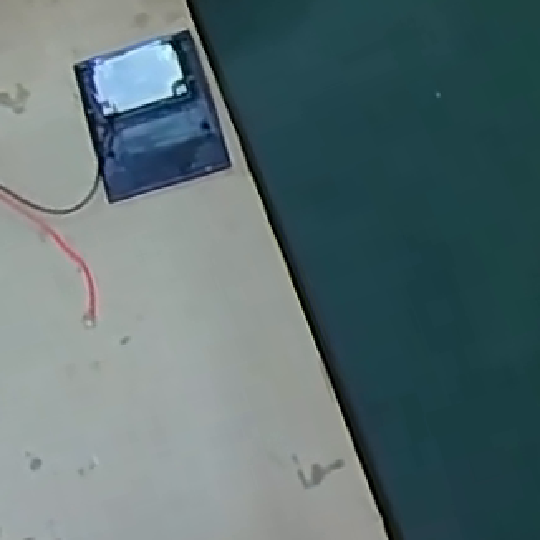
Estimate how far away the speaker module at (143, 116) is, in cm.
19.9
